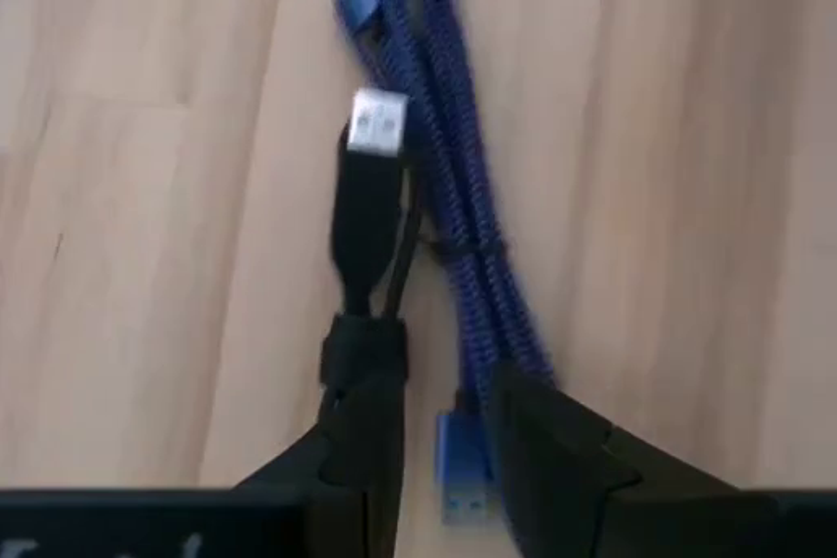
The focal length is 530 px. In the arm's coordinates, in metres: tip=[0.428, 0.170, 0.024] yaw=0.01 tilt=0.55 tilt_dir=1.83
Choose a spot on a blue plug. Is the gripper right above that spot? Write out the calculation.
Blue plug: pixel (466, 485)
Going straight down, the gripper lands at: (456, 389)
Error right in the image ≈ 0.002 m
Error up in the image ≈ -0.023 m
Image right, in the arm's axes = (cos(yaw), sin(yaw)) = (cos(0.01), sin(0.01)) = (1.000, 0.010)
Image up, in the arm's axes = (-sin(yaw), cos(yaw)) = (-0.010, 1.000)
Move = error right * image right + error up * image up = 0.002 * (1.000, 0.010) + (-0.023) * (-0.010, 1.000) = (0.002, -0.023) m
New position = tip + move = (0.428, 0.170) + (0.002, -0.023) = (0.430, 0.147) m
Length of the move = sqrt(0.002^2 + (-0.023)^2) = 0.023 m
Lined up (within 0.02 m)? 0.023 >= 0.02, so no
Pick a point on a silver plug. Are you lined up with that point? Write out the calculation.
Silver plug: pixel (370, 179)
Going straight down, the gripper lands at: (456, 389)
Error right in the image ≈ -0.019 m
Error up in the image ≈ 0.049 m
Image right, in the arm's axes = (cos(yaw), sin(yaw)) = (cos(0.01), sin(0.01)) = (1.000, 0.010)
Image up, in the arm's axes = (-sin(yaw), cos(yaw)) = (-0.010, 1.000)
Move = error right * image right + error up * image up = -0.019 * (1.000, 0.010) + 0.049 * (-0.010, 1.000) = (-0.019, 0.049) m
New position = tip + move = (0.428, 0.170) + (-0.019, 0.049) = (0.409, 0.219) m
Length of the move = sqrt((-0.019)^2 + 0.049^2) = 0.053 m
Lined up (within 0.02 m)? 0.053 >= 0.02, so no
